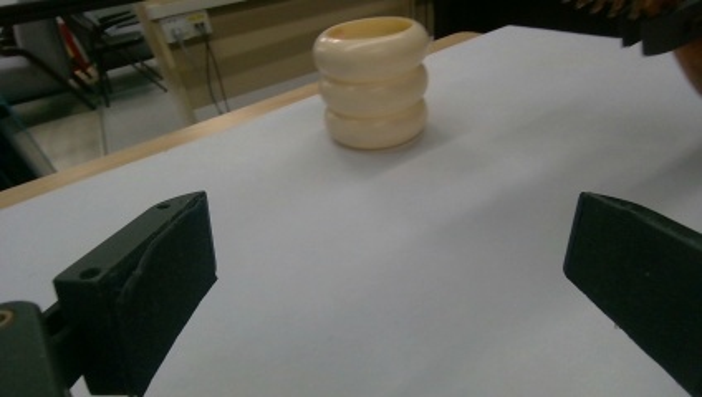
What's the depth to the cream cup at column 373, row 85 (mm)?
302
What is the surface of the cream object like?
It is smooth and shiny, with thick rounded rings stacked one above another.
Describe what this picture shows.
Two dark gripper fingers reach over a white-topped table with a cream ringed object on it, while part of a dark object shows at the top right and chairs are in the background.
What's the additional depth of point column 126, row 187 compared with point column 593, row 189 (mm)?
86
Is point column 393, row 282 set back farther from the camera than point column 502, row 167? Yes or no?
no
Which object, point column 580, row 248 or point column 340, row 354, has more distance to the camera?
point column 340, row 354
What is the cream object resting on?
It is resting on the white surface of the table.
